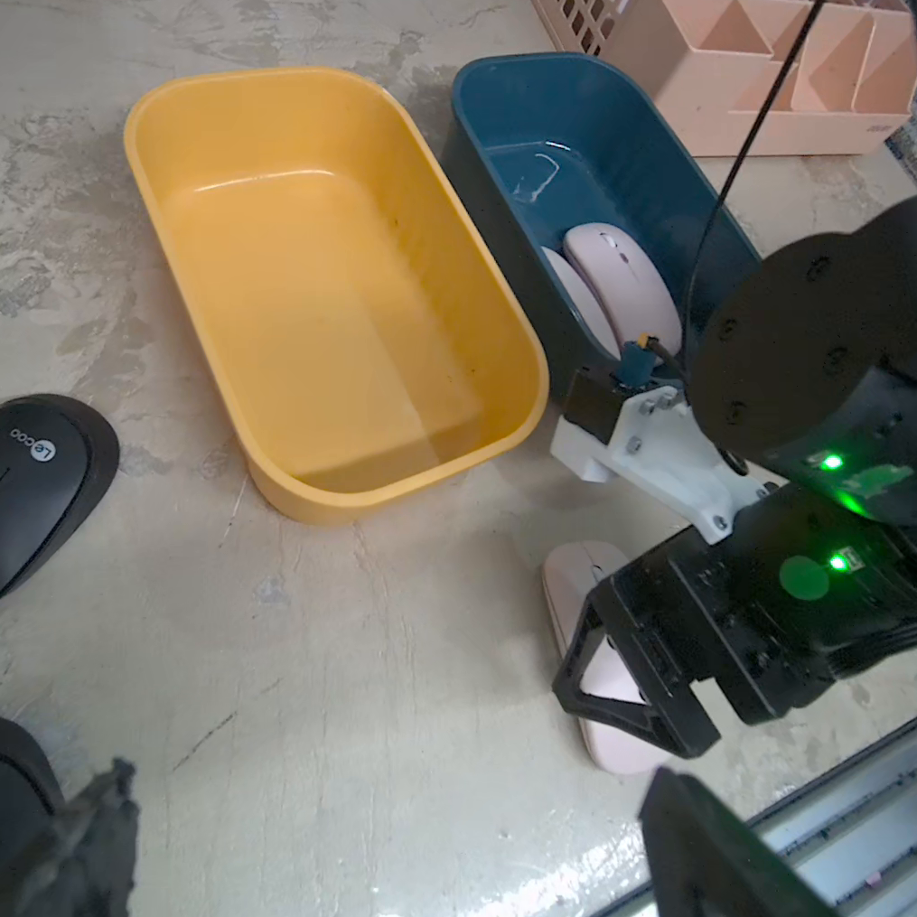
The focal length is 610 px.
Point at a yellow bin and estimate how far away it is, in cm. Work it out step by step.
Location: (356, 315)
Edges: (194, 327), (468, 219)
Span in the image = sqrt((468 - 194)**2 + (327 - 219)**2) = 295 px
Actual span ~ 16.1 cm
Depth = focal length * actual span / span in the image = 610 * 16.1 / 295 = 33.3 cm
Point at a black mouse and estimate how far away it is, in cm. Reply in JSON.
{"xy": [19, 481], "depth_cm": 25.7}
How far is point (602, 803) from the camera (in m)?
0.297
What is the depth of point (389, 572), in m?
0.313
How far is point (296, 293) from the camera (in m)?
0.359
